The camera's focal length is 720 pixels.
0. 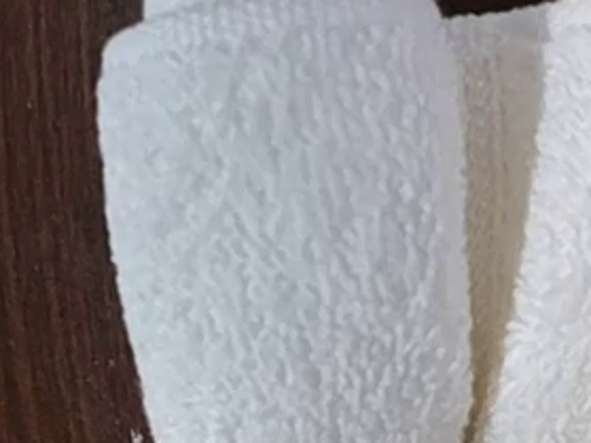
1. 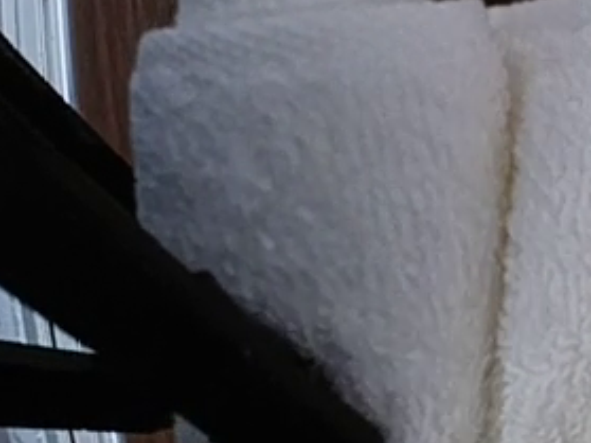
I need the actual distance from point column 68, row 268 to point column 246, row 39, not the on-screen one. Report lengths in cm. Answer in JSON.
{"estimate_cm": 2.6}
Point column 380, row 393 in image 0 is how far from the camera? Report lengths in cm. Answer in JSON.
{"estimate_cm": 7.2}
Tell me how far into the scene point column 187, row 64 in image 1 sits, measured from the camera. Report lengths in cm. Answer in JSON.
{"estimate_cm": 6.7}
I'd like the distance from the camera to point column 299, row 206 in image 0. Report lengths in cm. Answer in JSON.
{"estimate_cm": 6.9}
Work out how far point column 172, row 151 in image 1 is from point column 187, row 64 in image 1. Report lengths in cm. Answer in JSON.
{"estimate_cm": 0.9}
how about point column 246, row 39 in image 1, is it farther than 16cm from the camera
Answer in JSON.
{"estimate": false}
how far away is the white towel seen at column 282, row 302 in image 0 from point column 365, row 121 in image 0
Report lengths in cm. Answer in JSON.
{"estimate_cm": 1.9}
